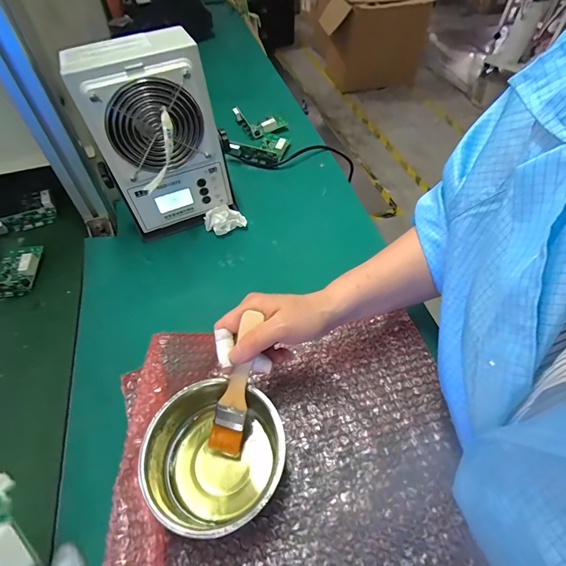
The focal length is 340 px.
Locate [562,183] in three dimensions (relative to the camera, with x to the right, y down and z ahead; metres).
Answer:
(0.144, -0.051, 0.177)

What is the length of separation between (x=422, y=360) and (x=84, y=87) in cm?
48.3

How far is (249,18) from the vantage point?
1.361 metres

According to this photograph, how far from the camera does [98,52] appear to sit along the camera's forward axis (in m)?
0.379

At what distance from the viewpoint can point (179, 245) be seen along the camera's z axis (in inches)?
21.68

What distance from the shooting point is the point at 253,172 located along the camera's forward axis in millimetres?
656

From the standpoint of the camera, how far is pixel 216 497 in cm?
32.3

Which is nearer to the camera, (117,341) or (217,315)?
(117,341)

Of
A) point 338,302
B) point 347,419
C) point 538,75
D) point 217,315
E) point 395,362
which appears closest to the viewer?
point 538,75

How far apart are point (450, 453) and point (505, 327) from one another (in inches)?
8.68

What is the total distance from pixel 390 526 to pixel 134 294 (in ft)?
1.358

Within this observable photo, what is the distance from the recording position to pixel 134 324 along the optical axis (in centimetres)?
48.4

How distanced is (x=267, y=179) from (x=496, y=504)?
1.892 feet

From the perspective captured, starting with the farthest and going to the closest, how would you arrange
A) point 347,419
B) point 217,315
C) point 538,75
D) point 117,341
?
point 217,315, point 117,341, point 347,419, point 538,75

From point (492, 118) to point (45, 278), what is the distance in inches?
23.73

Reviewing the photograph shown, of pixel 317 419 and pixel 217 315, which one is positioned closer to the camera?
pixel 317 419

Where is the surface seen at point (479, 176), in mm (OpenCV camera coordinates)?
(151, -82, 262)

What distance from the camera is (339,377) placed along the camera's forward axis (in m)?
0.401

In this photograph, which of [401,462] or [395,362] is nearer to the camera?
[401,462]

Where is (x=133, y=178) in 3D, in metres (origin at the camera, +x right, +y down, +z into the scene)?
(-0.199, -0.139, 0.456)

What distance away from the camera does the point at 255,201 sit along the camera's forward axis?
597 millimetres

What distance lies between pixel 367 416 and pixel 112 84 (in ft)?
1.490

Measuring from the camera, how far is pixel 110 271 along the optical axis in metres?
0.510
